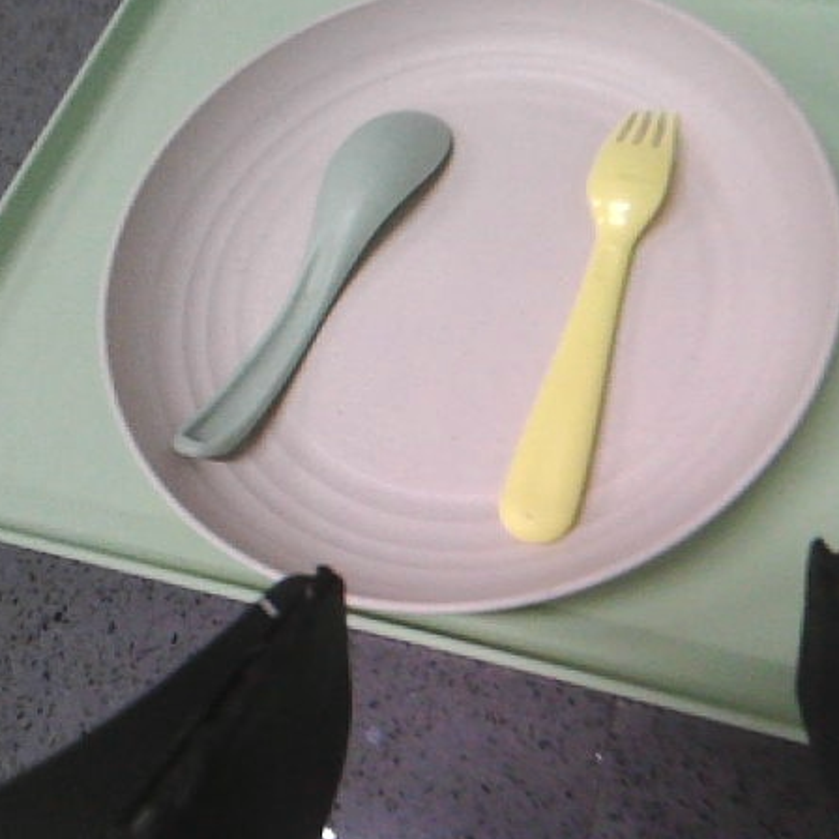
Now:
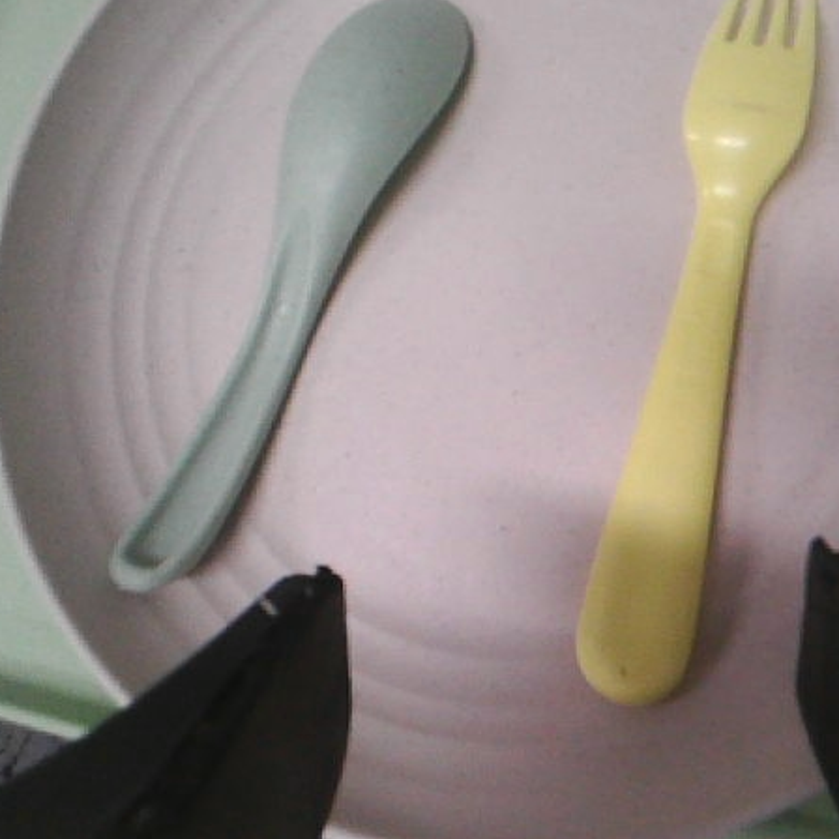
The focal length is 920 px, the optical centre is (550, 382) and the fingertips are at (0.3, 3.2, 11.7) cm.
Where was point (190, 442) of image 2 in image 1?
[234, 375]
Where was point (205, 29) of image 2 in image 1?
[271, 123]
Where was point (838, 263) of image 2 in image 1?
[686, 278]
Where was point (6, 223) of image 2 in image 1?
[125, 227]
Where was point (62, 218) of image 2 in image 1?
[161, 229]
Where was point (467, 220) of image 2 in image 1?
[441, 245]
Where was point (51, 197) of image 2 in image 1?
[155, 216]
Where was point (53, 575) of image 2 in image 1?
[137, 438]
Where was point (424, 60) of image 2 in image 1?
[418, 150]
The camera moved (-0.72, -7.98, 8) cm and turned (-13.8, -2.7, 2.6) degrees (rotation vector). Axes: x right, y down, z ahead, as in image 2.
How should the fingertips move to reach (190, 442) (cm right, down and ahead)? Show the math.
Match in image 1: (234, 375)
Lens distortion: small
Without the rotation = (234, 375) rotated by (13.8, 2.7, -2.6) degrees = (268, 164)
Shift in y = 164 - 442 = -278 px
Pixels from centre = 164 - 382 = -218 px
Depth = (focal length * move down - pixels from centre * move ahead) / shift = (920 * (-7.98) - (-218) * 8) / (-278) = (-7341.6 - (-1744)) / (-278) = -5597.6 / (-278) = 20.1 cm
Right of the camera = (x - centre x) * depth / focal length = (190 - 550) * 20.1 / 920 = -7.9 cm
Down from the camera = (y - centre y) * depth / focal length = (442 - 382) * 20.1 / 920 = 1.3 cm
From the fingertips = (right, down, depth) - fingertips = (-7.9, 1.3, 20.1) - (0.3, 3.2, 11.7) = (-8.2, -1.9, 8.4) cm
Between the fingers? no
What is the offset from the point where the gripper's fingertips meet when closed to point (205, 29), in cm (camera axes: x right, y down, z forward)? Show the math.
Match in image 1: (271, 123)
Lens distortion: small
Without the rotation = (271, 123) rotated by (13.8, 2.7, -2.6) degrees = (274, -119)
Shift in y = -119 - 29 = -148 px
Pixels from centre = -119 - 382 = -501 px
Depth = (focal length * move down - pixels from centre * move ahead) / shift = (920 * (-7.98) - (-501) * 8) / (-148) = (-7341.6 - (-4008)) / (-148) = -3333.6 / (-148) = 22.5 cm
Right of the camera = (x - centre x) * depth / focal length = (205 - 550) * 22.5 / 920 = -8.4 cm
Down from the camera = (y - centre y) * depth / focal length = (29 - 382) * 22.5 / 920 = -8.6 cm
From the fingertips = (right, down, depth) - fingertips = (-8.4, -8.6, 22.5) - (0.3, 3.2, 11.7) = (-8.7, -11.8, 10.8) cm
Between the fingers? no
